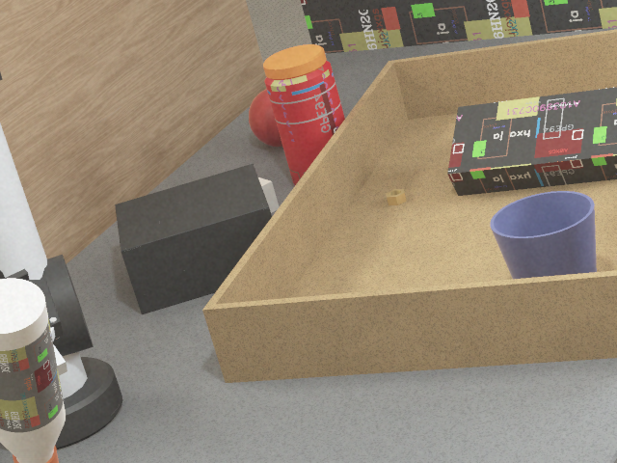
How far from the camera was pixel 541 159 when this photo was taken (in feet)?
5.737

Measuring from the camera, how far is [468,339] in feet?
4.803

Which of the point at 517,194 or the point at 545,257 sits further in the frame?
the point at 517,194

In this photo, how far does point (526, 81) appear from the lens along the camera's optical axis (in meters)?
1.987

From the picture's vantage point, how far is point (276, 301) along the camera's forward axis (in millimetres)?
1514

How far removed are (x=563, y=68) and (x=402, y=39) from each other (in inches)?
17.05

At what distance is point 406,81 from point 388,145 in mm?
92

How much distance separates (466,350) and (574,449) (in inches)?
7.03

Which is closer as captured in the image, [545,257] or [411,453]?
[411,453]

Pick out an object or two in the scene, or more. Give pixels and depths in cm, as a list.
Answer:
- jar (303, 103): 188.0 cm
- box (190, 235): 172.5 cm

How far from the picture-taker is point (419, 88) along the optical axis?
2.033 meters

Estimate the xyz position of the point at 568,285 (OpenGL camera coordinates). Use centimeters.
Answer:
(21.0, -4.3, -141.1)

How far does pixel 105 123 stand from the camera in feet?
6.992

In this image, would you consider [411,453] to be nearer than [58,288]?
Yes

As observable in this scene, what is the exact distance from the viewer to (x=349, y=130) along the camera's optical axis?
6.163 ft

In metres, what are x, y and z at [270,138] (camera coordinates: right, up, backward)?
(-0.045, 0.110, -2.060)

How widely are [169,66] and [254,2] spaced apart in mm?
3564

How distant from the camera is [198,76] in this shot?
230.9cm
